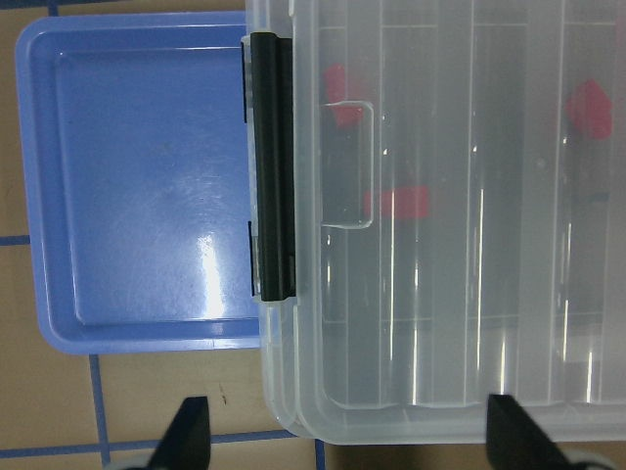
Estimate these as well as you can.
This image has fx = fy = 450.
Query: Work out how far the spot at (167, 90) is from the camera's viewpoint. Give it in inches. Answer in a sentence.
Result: Measured from the camera, the spot at (167, 90) is 18 inches away.
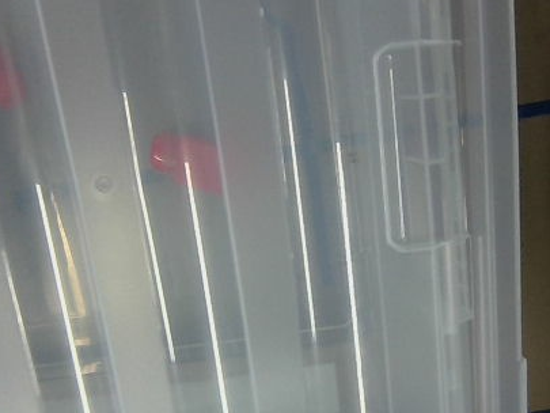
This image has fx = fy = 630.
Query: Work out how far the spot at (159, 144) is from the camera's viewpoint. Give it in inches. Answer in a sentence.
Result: Measured from the camera, the spot at (159, 144) is 14 inches away.
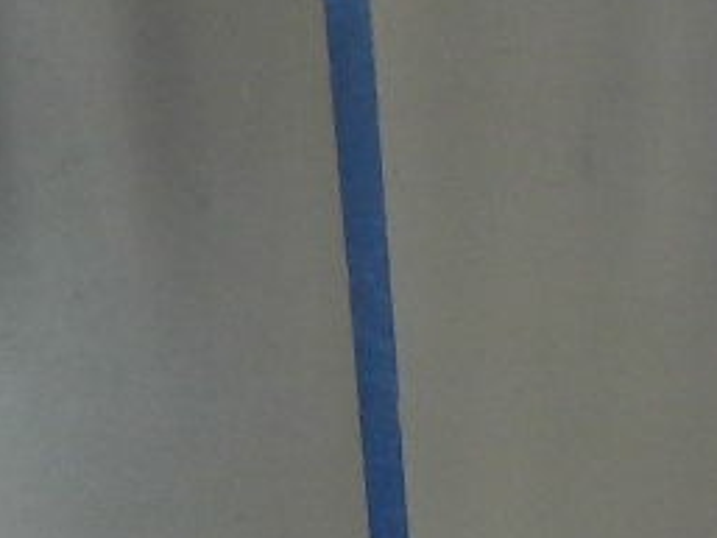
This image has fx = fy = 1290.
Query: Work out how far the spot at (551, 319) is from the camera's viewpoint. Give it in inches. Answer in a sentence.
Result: Measured from the camera, the spot at (551, 319) is 12 inches away.
